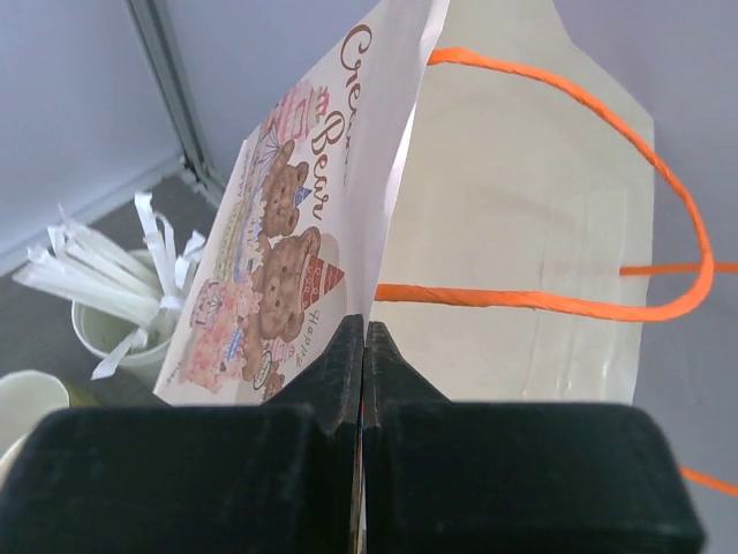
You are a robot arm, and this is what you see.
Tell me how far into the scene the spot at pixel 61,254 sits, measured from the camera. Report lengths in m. 0.376 m
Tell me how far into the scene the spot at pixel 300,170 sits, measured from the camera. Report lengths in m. 0.183 m
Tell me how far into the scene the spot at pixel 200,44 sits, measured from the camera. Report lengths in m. 0.459 m
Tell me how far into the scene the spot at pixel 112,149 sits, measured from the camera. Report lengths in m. 0.591 m
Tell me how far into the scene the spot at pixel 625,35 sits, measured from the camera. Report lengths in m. 0.221 m
